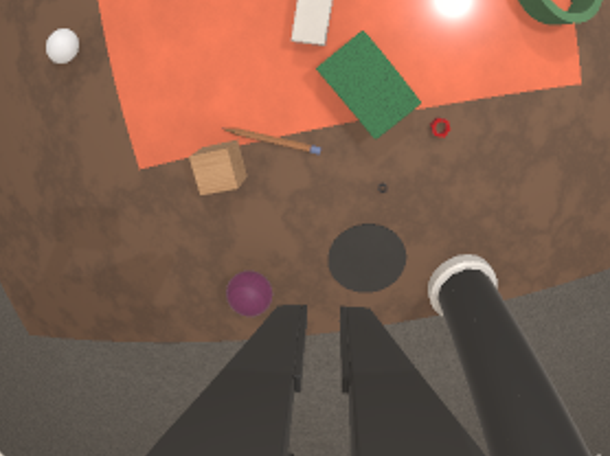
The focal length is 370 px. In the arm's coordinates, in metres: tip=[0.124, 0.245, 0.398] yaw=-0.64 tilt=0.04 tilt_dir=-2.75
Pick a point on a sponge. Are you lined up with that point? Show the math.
Sponge: pixel (369, 84)
Spot straight below the gripper: (334, 122)
Error right in the picture: about 0.032 m
Error up in the picture: about 0.044 m
Picture right, in the arm's axes = (cos(yaw), sin(yaw)) = (cos(-0.64), sin(-0.64)) = (0.802, -0.597)
Picture up, in the arm's axes = (-sin(yaw), cos(yaw)) = (0.597, 0.802)
Move = error right * picture right + error up * picture up = 0.032 * (0.802, -0.597) + 0.044 * (0.597, 0.802) = (0.052, 0.016) m
New position = tip + move = (0.124, 0.245) + (0.052, 0.016) = (0.176, 0.261) m
Distance to move = sqrt(0.052^2 + 0.016^2) = 0.054 m
Lined up (within 0.02 m)? 0.054 >= 0.02, so no
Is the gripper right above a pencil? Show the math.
Pencil: pixel (273, 141)
Spot straight below the gripper: (334, 122)
Error right in the picture: about -0.064 m
Error up in the picture: about -0.021 m
Picture right, in the arm's axes = (cos(yaw), sin(yaw)) = (cos(-0.64), sin(-0.64)) = (0.802, -0.597)
Picture up, in the arm's axes = (-sin(yaw), cos(yaw)) = (0.597, 0.802)
Move = error right * picture right + error up * picture up = -0.064 * (0.802, -0.597) + (-0.021) * (0.597, 0.802) = (-0.064, 0.021) m
New position = tip + move = (0.124, 0.245) + (-0.064, 0.021) = (0.060, 0.266) m
Distance to move = sqrt((-0.064)^2 + 0.021^2) = 0.067 m
Lined up (within 0.02 m)? 0.067 >= 0.02, so no
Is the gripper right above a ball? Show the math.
Ball: pixel (249, 292)
Spot straight below the gripper: (334, 122)
Error right in the picture: about -0.089 m
Error up in the picture: about -0.186 m
Picture right, in the arm's axes = (cos(yaw), sin(yaw)) = (cos(-0.64), sin(-0.64)) = (0.802, -0.597)
Picture up, in the arm's axes = (-sin(yaw), cos(yaw)) = (0.597, 0.802)
Move = error right * picture right + error up * picture up = -0.089 * (0.802, -0.597) + (-0.186) * (0.597, 0.802) = (-0.182, -0.096) m
New position = tip + move = (0.124, 0.245) + (-0.182, -0.096) = (-0.058, 0.149) m
Distance to move = sqrt((-0.182)^2 + (-0.096)^2) = 0.206 m
Lined up (within 0.02 m)? 0.206 >= 0.02, so no
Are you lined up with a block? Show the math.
Block: pixel (312, 16)
Spot straight below the gripper: (334, 122)
Error right in the picture: about -0.023 m
Error up in the picture: about 0.108 m
Picture right, in the arm's axes = (cos(yaw), sin(yaw)) = (cos(-0.64), sin(-0.64)) = (0.802, -0.597)
Picture up, in the arm's axes = (-sin(yaw), cos(yaw)) = (0.597, 0.802)
Move = error right * picture right + error up * picture up = -0.023 * (0.802, -0.597) + 0.108 * (0.597, 0.802) = (0.046, 0.100) m
New position = tip + move = (0.124, 0.245) + (0.046, 0.100) = (0.170, 0.345) m
Distance to move = sqrt(0.046^2 + 0.100^2) = 0.110 m
Lined up (within 0.02 m)? 0.110 >= 0.02, so no
